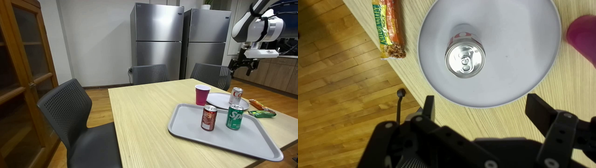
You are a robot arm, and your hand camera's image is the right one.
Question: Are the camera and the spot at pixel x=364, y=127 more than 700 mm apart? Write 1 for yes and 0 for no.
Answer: 1

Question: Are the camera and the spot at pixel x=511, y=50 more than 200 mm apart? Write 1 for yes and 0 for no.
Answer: 1

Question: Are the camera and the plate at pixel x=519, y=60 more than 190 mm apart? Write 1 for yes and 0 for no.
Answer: 1

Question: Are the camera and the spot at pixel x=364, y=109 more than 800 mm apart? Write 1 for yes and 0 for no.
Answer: 1

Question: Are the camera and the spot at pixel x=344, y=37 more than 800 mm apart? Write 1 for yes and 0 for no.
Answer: 1

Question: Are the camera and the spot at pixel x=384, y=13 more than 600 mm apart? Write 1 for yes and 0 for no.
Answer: 0

